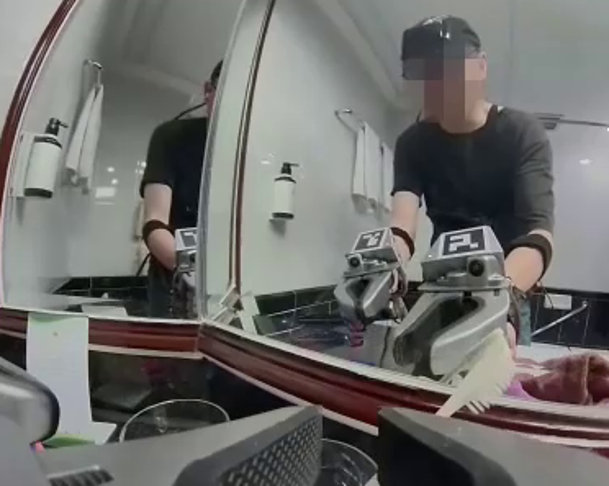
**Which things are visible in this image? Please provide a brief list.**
Mirrors, a person, grippers, white towels, a pump dispenser, a clear glass

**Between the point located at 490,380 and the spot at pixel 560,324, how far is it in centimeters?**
243.6

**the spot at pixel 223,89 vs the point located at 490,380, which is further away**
spot at pixel 223,89

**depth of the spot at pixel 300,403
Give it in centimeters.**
16.1

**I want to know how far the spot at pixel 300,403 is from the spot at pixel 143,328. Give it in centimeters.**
20.7

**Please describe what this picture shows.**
The picture shows a bathroom mirror reflecting a person in a dark shirt and cap who is operating two handheld grippers, with the dark jaws of a gripper in the foreground.

